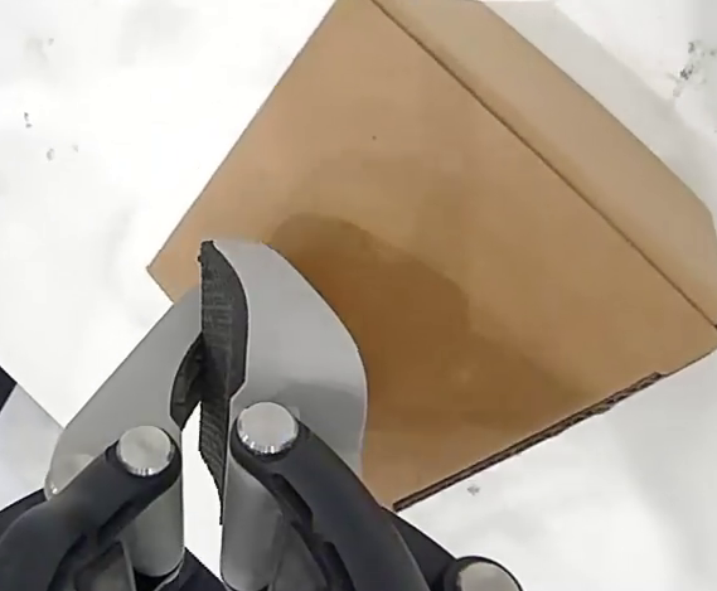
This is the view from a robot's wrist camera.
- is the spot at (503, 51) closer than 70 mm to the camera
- No.
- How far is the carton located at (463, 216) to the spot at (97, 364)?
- 222 mm.
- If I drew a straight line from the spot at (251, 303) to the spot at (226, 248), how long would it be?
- 17 mm.
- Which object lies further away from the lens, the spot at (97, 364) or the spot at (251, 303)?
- The spot at (97, 364).
